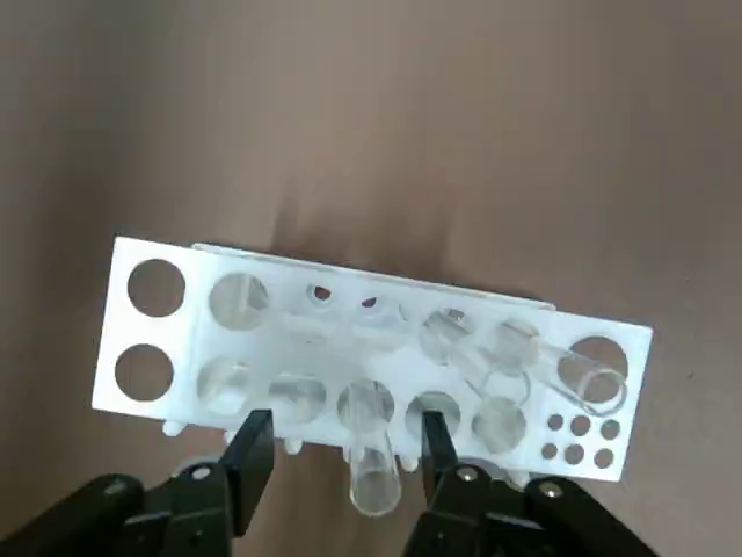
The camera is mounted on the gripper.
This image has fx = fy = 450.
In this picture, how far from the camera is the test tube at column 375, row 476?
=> about 14.0 centimeters
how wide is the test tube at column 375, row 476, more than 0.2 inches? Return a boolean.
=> true
